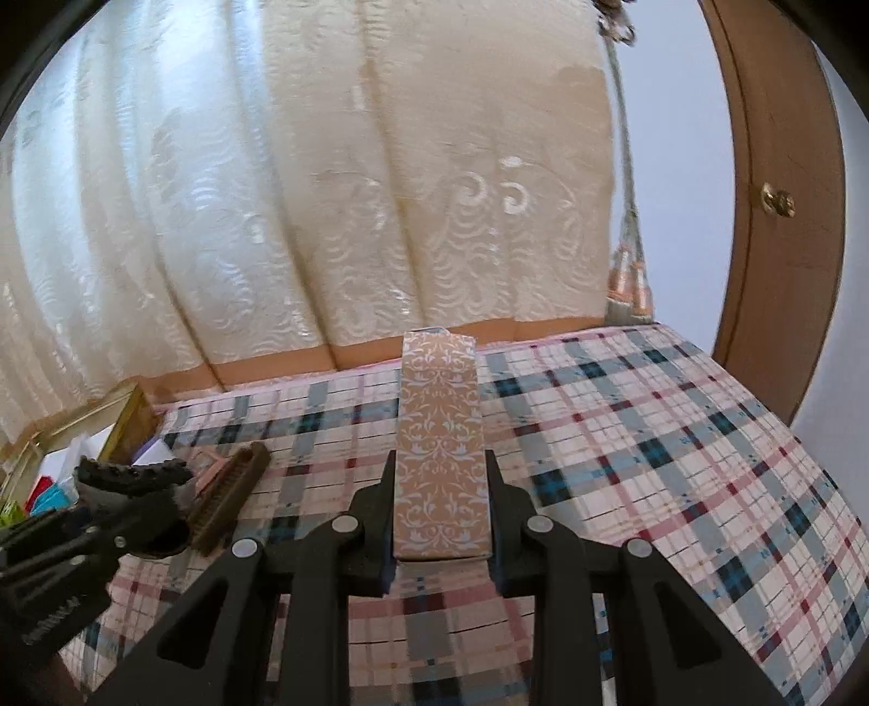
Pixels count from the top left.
1. Between the patterned box and the cream curtain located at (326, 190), which is nearer the lens?
Looks like the patterned box.
